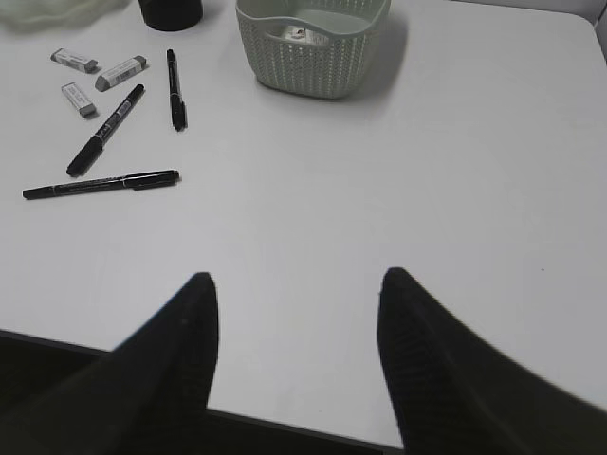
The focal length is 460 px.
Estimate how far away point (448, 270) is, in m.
0.38
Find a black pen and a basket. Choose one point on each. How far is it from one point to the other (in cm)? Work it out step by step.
Black pen: at (91, 151), depth ~ 45.5 cm
Basket: at (310, 47), depth ~ 45.9 cm
Difference in the image plane ~ 23.6 cm
Depth difference = 45.9 - 45.5 = 0.4 cm
Distance = sqrt(difference in the image plane**2 + depth difference**2) = sqrt(23.6**2 + 0.4**2) = 23.6 cm
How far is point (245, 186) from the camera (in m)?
0.44
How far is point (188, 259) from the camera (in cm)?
38.8
